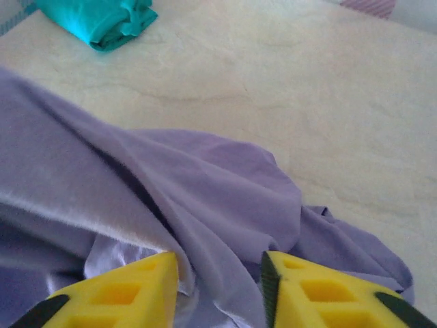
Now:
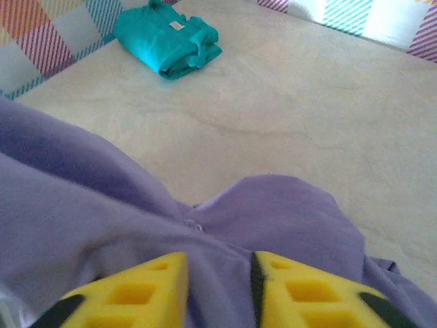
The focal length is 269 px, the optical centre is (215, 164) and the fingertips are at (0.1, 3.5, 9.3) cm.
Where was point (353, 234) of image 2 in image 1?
[291, 188]
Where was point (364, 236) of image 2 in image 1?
[300, 189]
